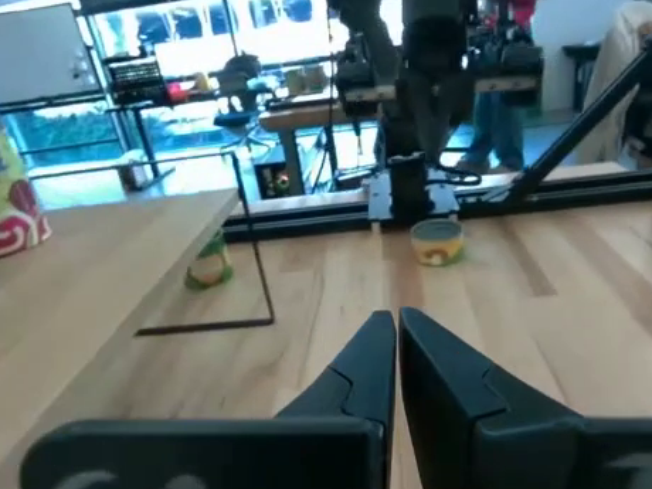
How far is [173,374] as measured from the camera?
425mm

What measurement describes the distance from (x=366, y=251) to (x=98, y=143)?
148.96 inches

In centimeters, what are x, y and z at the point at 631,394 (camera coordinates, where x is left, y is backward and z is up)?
(-22.2, -31.8, -10.9)

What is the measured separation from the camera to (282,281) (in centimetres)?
56.0

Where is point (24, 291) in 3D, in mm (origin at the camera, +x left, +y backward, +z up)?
(180, -282, -28)

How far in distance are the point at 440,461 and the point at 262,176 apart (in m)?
2.52

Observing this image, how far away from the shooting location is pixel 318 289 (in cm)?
52.9

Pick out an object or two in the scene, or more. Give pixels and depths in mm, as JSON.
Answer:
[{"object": "can", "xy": [438, 243], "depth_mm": 527}]

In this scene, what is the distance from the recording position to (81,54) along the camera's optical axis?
3514 millimetres

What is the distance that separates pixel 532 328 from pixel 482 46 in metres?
0.26

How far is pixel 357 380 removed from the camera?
0.228 feet

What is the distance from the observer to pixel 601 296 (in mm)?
430

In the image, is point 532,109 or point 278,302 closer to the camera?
point 532,109

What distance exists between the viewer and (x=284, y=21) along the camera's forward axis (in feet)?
11.30

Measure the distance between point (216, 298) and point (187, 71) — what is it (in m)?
3.48

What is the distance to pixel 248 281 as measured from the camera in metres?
0.57

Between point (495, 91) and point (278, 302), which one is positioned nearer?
point (495, 91)

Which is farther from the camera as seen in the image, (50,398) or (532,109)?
(532,109)
